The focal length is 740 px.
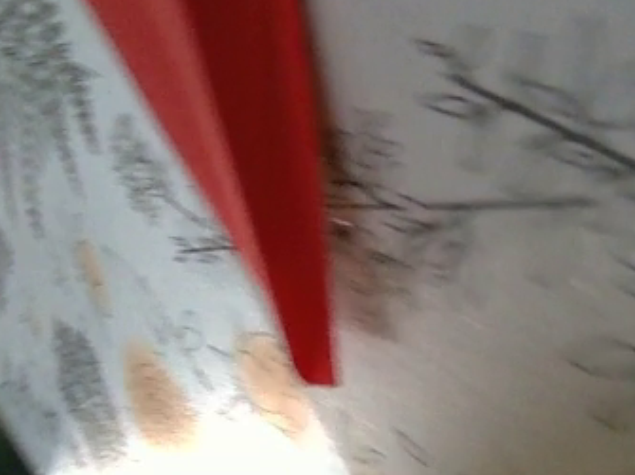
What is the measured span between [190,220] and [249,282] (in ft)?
0.054

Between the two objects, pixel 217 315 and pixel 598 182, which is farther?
pixel 217 315

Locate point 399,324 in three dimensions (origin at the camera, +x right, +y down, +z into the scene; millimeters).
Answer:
(9, 10, 80)

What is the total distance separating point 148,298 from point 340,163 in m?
0.074

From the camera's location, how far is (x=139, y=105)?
0.120m

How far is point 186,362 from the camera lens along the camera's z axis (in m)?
0.137

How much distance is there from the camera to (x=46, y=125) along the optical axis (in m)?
0.163

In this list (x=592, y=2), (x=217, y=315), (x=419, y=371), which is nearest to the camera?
(x=592, y=2)

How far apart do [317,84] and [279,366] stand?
4.4 cm

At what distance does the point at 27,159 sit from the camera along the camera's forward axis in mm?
184

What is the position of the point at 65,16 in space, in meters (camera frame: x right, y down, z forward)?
(-0.043, -0.038, 0.135)

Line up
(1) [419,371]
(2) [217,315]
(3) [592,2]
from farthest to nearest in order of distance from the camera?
1. (2) [217,315]
2. (1) [419,371]
3. (3) [592,2]

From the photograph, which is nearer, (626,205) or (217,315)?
(626,205)

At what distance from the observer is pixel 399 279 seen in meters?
0.078

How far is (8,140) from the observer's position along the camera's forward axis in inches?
7.61

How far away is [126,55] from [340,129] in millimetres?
47

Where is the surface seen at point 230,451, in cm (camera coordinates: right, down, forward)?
(-1.5, 3.8, 13.2)

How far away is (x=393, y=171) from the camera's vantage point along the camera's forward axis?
0.074 m

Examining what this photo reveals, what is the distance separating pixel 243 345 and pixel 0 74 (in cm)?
10.5

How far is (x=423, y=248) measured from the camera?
0.073 meters

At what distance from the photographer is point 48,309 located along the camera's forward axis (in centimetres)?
21.4
